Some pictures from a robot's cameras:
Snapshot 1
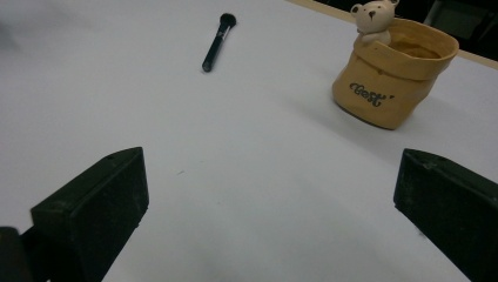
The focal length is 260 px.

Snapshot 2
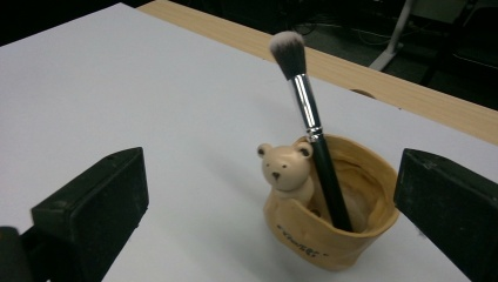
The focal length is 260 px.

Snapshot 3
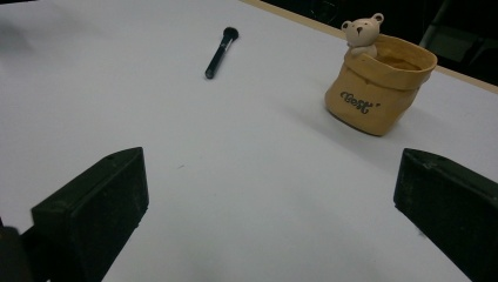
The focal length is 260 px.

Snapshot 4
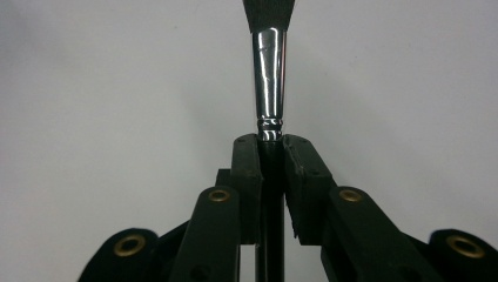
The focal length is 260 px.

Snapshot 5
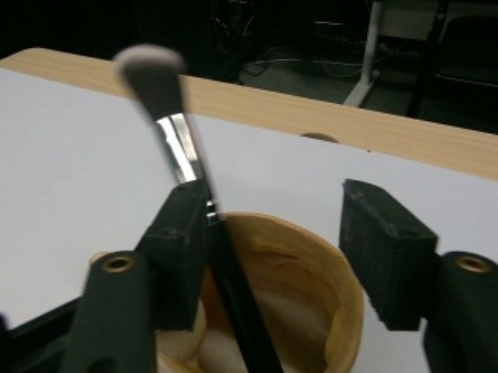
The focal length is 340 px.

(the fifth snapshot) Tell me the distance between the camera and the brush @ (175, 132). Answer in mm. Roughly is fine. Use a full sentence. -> As far as I can tell, the brush @ (175, 132) is 138 millimetres from the camera.
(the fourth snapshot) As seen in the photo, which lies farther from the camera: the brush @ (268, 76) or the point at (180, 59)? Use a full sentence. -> Between the brush @ (268, 76) and the point at (180, 59), the object deeper in the scene is the point at (180, 59).
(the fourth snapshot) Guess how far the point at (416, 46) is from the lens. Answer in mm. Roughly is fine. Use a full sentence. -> The distance from the camera to the point at (416, 46) comes out to 195 millimetres.
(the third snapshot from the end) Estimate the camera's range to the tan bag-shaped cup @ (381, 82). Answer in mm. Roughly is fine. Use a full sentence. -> The camera is separated from the tan bag-shaped cup @ (381, 82) by 227 millimetres.
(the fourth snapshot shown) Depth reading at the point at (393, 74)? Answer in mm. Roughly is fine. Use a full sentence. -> From where the picture was taken, the point at (393, 74) is about 187 millimetres away.
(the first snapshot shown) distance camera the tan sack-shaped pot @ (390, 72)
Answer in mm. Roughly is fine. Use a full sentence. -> In camera coordinates, the tan sack-shaped pot @ (390, 72) has a depth of 208 millimetres.
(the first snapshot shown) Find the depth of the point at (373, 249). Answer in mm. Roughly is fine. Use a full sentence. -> From where the picture was taken, the point at (373, 249) is about 170 millimetres away.
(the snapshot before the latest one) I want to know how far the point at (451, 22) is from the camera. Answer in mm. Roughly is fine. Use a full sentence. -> The distance between the lens and the point at (451, 22) is 202 millimetres.
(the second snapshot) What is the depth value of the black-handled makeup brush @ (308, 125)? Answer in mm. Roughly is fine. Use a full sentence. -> In camera coordinates, the black-handled makeup brush @ (308, 125) has a depth of 164 millimetres.
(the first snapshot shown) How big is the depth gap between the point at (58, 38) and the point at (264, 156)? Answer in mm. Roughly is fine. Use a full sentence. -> The depth of the point at (58, 38) exceeds that of the point at (264, 156) by 132 millimetres.
